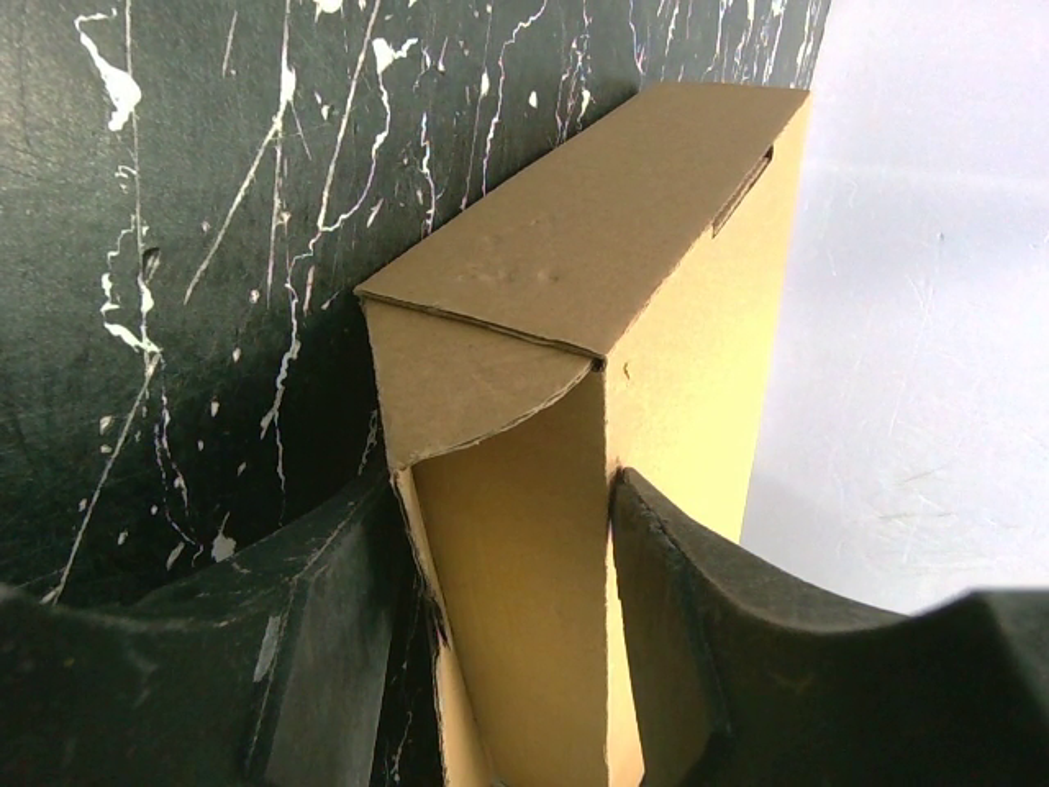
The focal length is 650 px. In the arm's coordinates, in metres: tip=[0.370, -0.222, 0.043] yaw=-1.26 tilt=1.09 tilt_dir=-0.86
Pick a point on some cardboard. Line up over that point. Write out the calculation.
Cardboard: at (574, 335)
Where the gripper would land: (386, 437)
Error right in the image ≈ -0.005 m (as if seen from straight overhead; perspective puts the point's pixel right of the landing spot)
Error up in the image ≈ 0.041 m
Image right, in the arm's axes = (cos(yaw), sin(yaw)) = (cos(-1.26), sin(-1.26)) = (0.306, -0.952)
Image up, in the arm's axes = (-sin(yaw), cos(yaw)) = (0.952, 0.306)
Move = error right * image right + error up * image up = -0.005 * (0.306, -0.952) + 0.041 * (0.952, 0.306) = (0.038, 0.017) m
Goal = tip + move = (0.370, -0.222) + (0.038, 0.017) = (0.408, -0.205) m
Length of the move = sqrt(0.038^2 + 0.017^2) = 0.042 m
Lined up before the move (within 0.02 m)? 0.042 >= 0.02, so no
